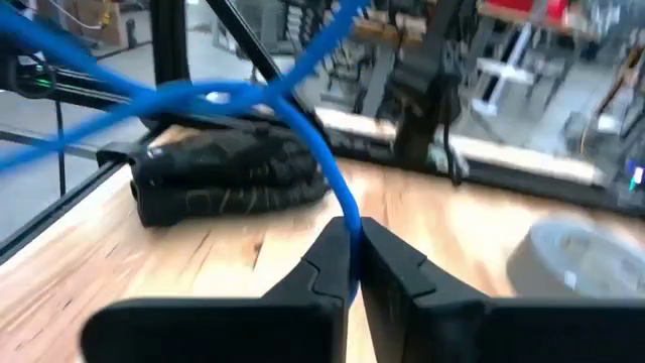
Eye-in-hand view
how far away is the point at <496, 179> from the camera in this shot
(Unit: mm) 485 millimetres.
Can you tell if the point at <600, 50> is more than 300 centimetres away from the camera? Yes.
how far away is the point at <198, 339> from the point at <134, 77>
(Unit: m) 3.08 metres.
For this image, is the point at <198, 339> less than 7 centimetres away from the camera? Yes.
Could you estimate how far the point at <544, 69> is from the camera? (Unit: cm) 393 centimetres.
